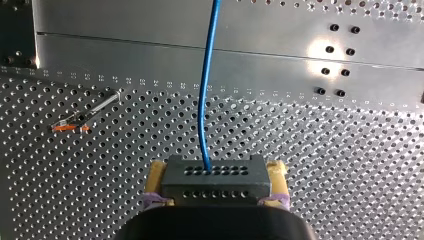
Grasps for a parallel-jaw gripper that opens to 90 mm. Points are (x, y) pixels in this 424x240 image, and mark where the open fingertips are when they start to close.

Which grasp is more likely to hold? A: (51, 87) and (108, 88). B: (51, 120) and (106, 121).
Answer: B

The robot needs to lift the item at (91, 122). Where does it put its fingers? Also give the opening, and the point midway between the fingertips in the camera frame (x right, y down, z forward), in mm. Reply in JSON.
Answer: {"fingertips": [[70, 93], [87, 144]], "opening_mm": 59, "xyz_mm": [-144, -9, 324]}

